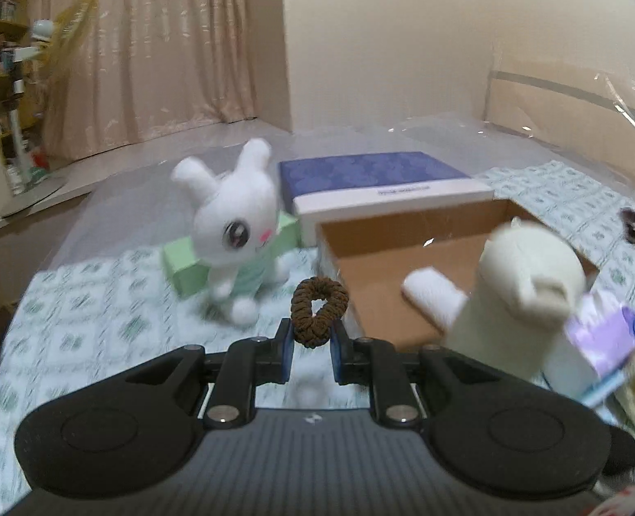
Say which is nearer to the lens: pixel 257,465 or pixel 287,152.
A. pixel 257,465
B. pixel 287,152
A
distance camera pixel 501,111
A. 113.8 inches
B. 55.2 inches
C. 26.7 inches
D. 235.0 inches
B
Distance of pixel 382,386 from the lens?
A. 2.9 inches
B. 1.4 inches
A
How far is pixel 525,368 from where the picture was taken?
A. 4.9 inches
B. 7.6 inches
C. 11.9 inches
A
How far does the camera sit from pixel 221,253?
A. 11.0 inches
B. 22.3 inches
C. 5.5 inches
A
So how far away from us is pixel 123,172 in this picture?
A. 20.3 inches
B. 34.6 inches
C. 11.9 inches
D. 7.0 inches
B
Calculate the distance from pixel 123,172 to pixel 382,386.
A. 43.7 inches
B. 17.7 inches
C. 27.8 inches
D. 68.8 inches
A
